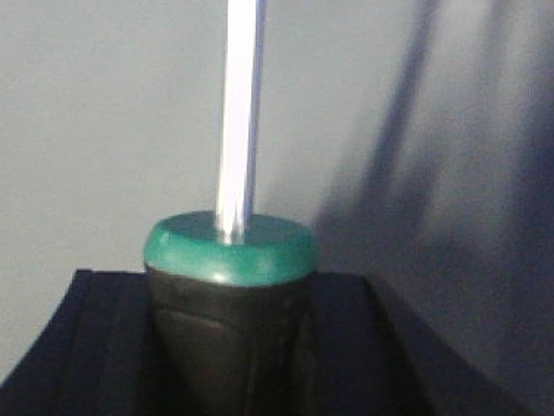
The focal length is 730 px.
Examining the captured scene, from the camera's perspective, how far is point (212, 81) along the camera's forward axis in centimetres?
21.7

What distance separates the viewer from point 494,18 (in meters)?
0.213

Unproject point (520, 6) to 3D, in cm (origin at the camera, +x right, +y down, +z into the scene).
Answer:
(7.1, -5.9, 21.3)

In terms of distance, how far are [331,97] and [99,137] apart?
7.0 cm

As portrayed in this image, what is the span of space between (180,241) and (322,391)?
0.094 feet

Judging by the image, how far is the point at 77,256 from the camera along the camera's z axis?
0.198m

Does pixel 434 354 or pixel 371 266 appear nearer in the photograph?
pixel 434 354

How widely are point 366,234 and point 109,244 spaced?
6.9 cm

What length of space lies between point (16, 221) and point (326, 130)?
0.092 meters

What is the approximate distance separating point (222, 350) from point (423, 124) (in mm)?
119

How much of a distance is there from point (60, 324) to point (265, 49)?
0.459 ft

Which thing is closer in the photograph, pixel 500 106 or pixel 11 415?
pixel 11 415

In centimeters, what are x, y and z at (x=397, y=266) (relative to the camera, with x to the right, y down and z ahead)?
(3.0, 1.4, 18.6)

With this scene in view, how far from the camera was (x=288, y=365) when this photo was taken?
105 millimetres

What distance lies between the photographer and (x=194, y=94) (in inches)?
8.49

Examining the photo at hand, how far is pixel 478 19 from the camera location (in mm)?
213

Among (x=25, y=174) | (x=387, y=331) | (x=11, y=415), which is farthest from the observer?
(x=25, y=174)

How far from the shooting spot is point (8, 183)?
0.211m

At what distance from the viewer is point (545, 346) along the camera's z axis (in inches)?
6.88

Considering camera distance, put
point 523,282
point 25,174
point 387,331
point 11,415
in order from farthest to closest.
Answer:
1. point 25,174
2. point 523,282
3. point 387,331
4. point 11,415

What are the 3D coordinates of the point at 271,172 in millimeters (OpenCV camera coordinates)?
(-2, -10, 202)

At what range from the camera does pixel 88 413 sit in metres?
0.083

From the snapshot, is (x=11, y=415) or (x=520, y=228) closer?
(x=11, y=415)
